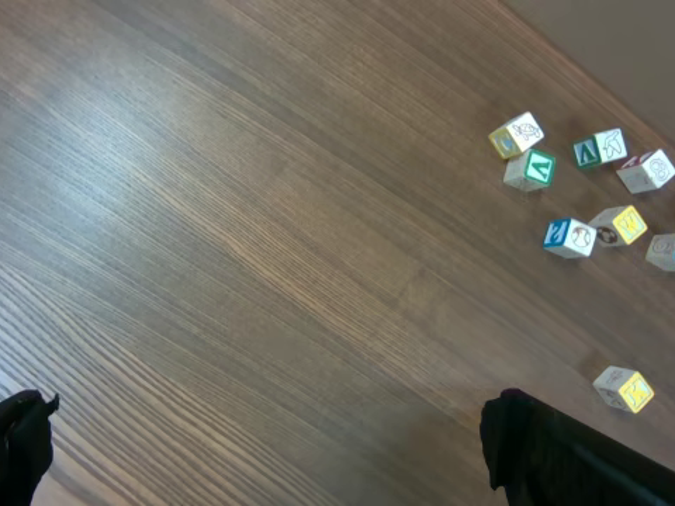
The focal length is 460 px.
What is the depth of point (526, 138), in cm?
44.5
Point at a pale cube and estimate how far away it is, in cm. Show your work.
Location: (620, 385)
Edge pixels: (608, 404), (639, 373)
Size in pixels = sqrt((639 - 608)**2 + (404 - 373)**2) = 44 px
Actual size ~ 4.2 cm
Depth = focal length * actual size / size in pixels = 460 * 4.2 / 44 = 43.9 cm
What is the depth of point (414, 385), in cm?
43.8
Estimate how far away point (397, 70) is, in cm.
46.2
